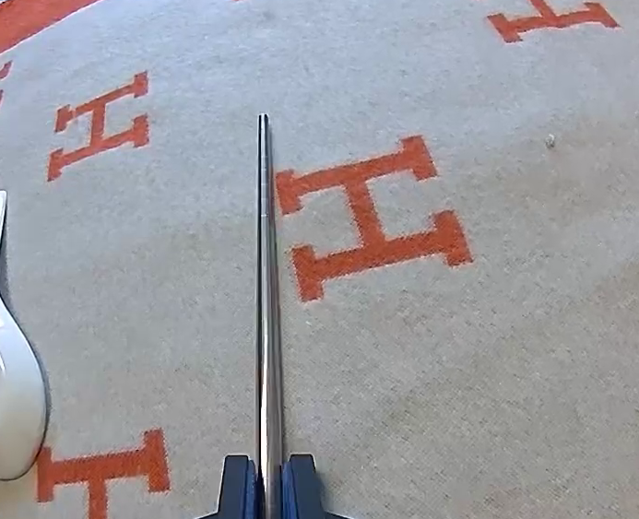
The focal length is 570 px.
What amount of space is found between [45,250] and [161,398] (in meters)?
0.08

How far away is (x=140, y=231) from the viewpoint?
177 millimetres

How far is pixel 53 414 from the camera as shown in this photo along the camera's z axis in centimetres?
15.2

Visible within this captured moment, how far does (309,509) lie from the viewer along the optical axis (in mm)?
97

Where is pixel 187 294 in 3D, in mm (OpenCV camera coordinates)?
(-38, 10, 160)

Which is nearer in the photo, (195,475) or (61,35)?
(195,475)

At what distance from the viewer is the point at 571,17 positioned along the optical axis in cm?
17.8

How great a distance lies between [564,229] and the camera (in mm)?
140

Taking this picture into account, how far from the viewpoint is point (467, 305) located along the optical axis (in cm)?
13.7

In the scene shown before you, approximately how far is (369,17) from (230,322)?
12.8cm

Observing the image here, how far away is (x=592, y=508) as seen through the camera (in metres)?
0.11

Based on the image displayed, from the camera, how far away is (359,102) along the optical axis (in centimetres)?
18.0

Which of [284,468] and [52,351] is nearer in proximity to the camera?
[284,468]

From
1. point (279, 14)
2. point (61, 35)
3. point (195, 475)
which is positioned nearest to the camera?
point (195, 475)

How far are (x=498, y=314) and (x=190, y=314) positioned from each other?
3.29 inches

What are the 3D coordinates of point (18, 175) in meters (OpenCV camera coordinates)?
(-0.125, -0.039, 0.214)

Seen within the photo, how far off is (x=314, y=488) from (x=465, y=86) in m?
0.13

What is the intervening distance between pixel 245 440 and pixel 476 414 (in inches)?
2.22

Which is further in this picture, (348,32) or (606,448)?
(348,32)

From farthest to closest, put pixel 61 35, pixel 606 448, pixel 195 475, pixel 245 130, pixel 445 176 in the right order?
pixel 61 35, pixel 245 130, pixel 445 176, pixel 195 475, pixel 606 448

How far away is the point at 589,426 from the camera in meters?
0.12

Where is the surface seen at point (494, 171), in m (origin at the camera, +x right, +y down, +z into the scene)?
(0.050, -0.026, 0.154)

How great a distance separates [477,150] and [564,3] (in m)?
0.08
